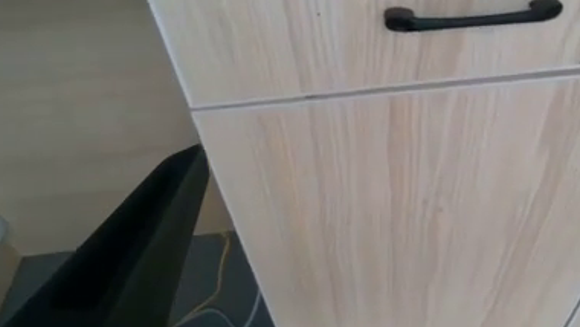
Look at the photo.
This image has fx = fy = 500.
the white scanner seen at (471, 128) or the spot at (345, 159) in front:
Not visible.
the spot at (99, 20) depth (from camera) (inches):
35.9
